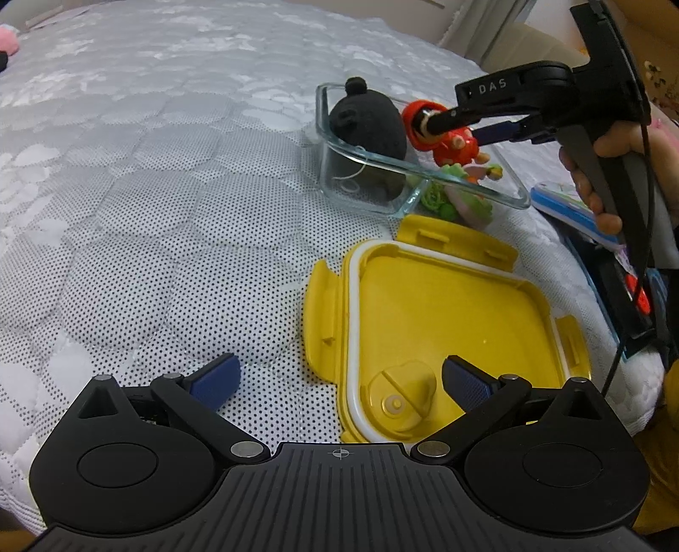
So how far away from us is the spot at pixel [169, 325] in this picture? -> 0.146 m.
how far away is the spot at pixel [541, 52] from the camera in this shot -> 0.778 m.
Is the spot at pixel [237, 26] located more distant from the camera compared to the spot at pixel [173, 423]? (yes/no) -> Yes.
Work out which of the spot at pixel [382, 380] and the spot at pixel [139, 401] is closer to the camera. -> The spot at pixel [139, 401].
